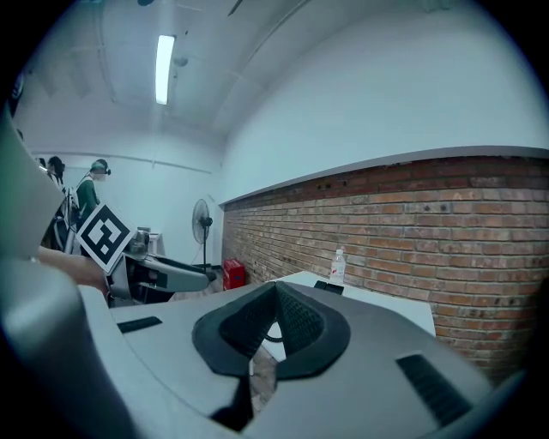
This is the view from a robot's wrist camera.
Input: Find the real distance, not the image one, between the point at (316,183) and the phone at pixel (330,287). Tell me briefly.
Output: The distance separating the point at (316,183) and the phone at pixel (330,287) is roughly 0.72m.
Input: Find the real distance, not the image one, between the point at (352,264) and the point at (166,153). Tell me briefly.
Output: The distance separating the point at (352,264) and the point at (166,153) is roughly 3.44m.
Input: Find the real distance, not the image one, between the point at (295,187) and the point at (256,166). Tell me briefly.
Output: The distance separating the point at (295,187) and the point at (256,166) is roughly 0.57m.
